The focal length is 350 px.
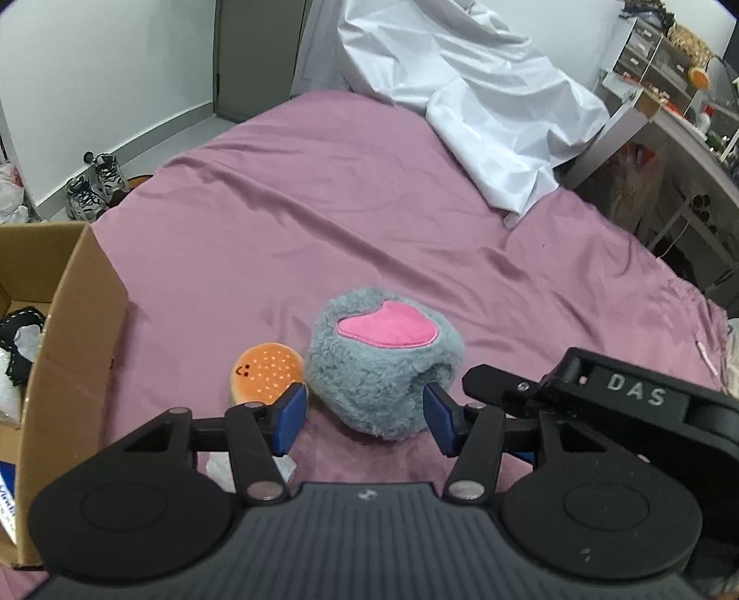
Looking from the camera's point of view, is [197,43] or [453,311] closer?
[453,311]

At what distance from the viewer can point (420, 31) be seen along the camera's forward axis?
48.5 centimetres

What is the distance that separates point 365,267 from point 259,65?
118.9cm

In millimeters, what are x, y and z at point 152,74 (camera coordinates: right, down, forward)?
(-758, -831, 827)

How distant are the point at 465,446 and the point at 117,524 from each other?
3.07 inches

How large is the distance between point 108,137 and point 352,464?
4.240ft

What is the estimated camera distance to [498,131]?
497 millimetres

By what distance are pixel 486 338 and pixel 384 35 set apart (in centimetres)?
52.3

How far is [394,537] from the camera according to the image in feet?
0.157

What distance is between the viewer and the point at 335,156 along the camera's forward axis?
0.360 m

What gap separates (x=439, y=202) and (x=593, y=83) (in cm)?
70.7

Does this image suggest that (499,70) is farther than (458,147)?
Yes

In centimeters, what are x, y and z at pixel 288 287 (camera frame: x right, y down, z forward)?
(-5.8, -1.5, 25.2)

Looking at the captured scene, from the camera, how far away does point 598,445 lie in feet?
0.228

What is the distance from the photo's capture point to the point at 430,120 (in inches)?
17.19

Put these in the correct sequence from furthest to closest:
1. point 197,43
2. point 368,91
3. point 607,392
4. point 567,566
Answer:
point 197,43, point 368,91, point 607,392, point 567,566

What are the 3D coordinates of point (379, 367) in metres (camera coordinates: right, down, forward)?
(0.006, 0.027, 0.157)

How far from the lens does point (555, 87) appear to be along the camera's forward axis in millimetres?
438

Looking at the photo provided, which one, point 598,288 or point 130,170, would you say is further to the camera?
point 130,170

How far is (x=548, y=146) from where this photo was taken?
0.485 m

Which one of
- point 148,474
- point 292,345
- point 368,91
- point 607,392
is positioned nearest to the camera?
point 148,474

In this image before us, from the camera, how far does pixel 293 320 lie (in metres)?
0.237

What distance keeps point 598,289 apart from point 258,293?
0.330 metres
